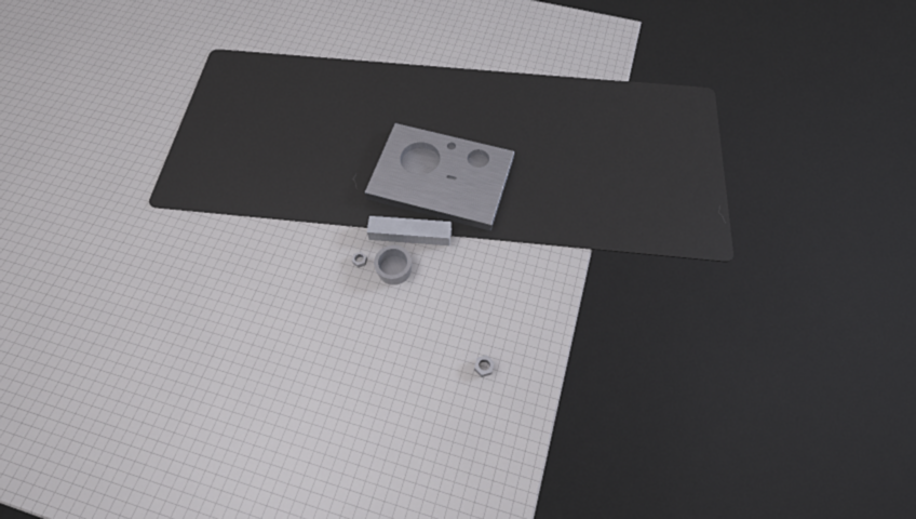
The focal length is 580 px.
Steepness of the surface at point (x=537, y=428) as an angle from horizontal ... 0°
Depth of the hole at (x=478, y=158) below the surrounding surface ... 0.8 centimetres
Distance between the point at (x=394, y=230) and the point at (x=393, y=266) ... 3.4 centimetres
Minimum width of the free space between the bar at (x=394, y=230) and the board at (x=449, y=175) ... 1.0 centimetres
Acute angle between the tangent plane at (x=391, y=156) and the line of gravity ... 90°
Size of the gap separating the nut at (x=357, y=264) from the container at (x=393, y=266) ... 1.1 centimetres
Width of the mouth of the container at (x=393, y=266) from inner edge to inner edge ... 2.8 centimetres
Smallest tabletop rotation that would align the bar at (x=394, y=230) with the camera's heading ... 85°
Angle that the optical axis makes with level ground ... 63°
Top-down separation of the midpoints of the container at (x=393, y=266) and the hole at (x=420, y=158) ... 12.3 centimetres
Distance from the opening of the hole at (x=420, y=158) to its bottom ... 1.0 centimetres
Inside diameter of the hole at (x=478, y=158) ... 2.3 centimetres
